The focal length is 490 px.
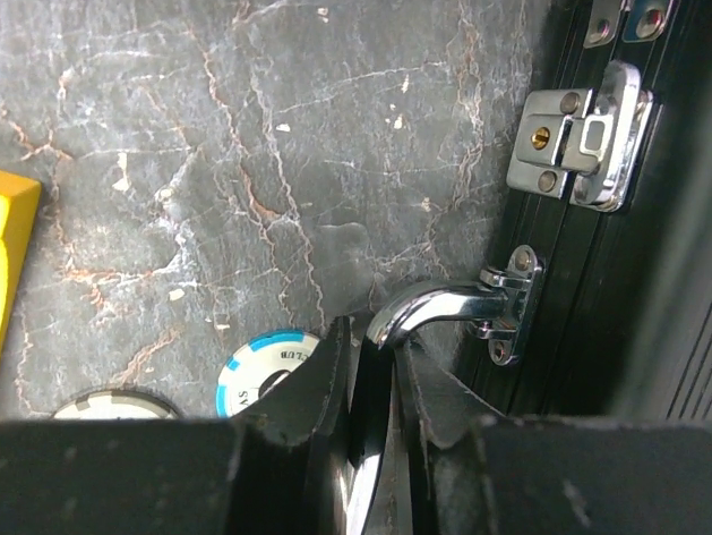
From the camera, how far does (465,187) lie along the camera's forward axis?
0.154m

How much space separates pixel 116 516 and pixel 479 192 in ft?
0.467

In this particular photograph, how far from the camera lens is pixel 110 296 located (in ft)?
0.425

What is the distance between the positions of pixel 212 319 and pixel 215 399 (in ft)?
0.086

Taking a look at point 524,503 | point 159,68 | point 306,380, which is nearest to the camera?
point 524,503

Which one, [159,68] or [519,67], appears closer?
[159,68]

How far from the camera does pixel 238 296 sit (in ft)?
0.461

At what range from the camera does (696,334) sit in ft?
0.361

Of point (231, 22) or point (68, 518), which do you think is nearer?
point (68, 518)

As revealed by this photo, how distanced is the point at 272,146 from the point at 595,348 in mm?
97

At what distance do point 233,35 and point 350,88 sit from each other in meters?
0.032

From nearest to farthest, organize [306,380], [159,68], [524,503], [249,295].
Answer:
[524,503] < [306,380] < [159,68] < [249,295]

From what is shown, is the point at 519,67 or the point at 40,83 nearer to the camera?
the point at 40,83

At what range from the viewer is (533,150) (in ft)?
0.436

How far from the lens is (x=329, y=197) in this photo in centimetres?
14.1

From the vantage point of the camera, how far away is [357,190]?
0.468ft

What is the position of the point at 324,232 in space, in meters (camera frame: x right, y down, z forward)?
(-0.009, -0.010, 0.143)

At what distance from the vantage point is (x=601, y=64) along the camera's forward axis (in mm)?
120

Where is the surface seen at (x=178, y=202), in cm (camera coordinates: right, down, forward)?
(-4.6, -1.7, 12.8)

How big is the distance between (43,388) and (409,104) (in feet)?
0.411

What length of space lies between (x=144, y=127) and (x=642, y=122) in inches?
4.59

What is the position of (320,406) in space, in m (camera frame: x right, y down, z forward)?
(-0.006, 0.023, 0.080)

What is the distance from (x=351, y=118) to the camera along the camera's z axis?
0.446ft
